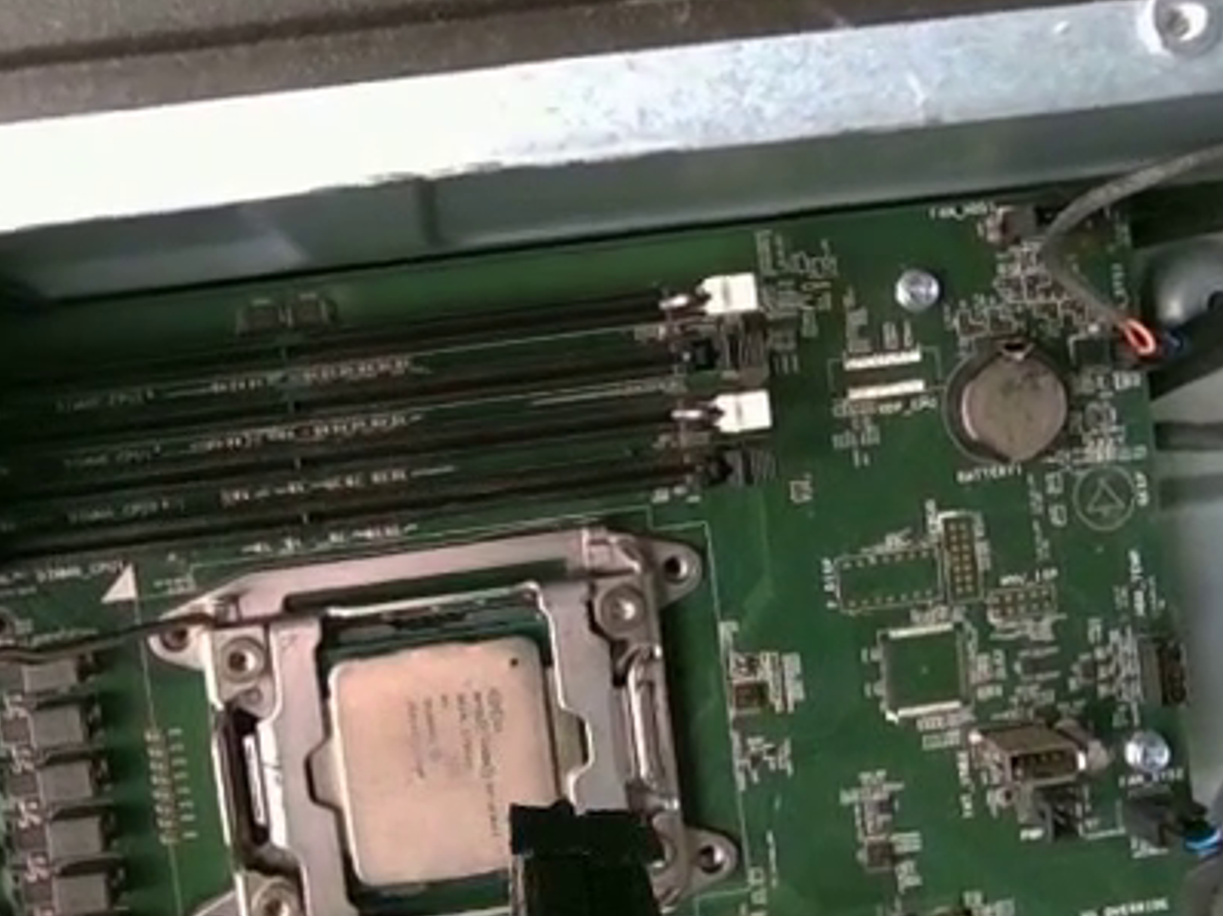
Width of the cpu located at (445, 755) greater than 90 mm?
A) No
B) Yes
A) No

